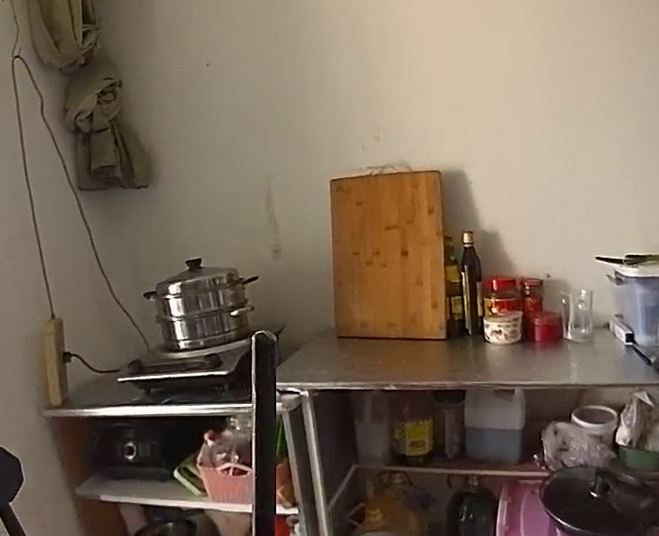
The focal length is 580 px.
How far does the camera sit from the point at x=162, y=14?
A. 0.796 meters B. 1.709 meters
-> B
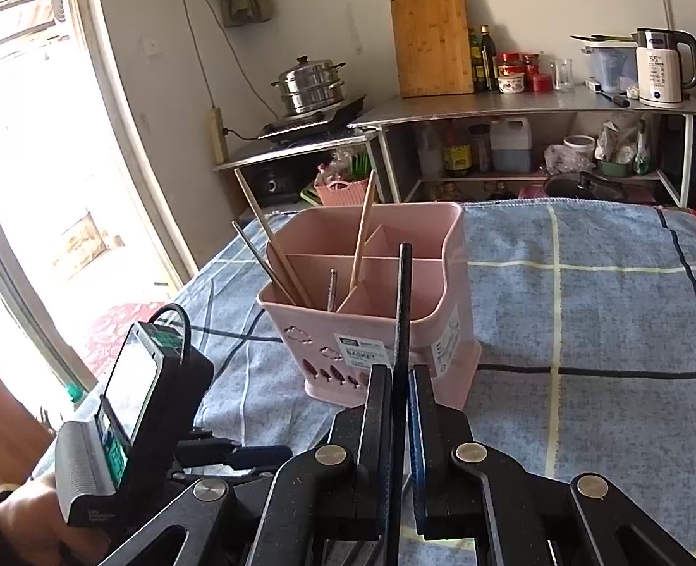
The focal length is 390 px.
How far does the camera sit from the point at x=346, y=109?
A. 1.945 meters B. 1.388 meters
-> B
